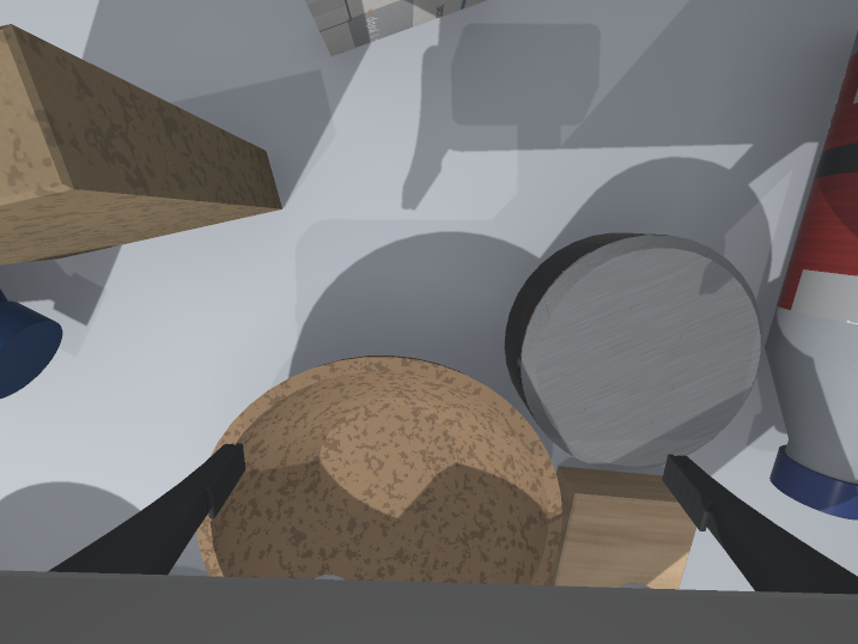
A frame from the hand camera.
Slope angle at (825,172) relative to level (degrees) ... 70
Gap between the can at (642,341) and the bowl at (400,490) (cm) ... 0.5
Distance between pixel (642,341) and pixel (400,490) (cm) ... 11.6
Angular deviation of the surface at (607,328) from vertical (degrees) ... 90
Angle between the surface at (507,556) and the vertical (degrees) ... 30
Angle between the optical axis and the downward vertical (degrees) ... 13
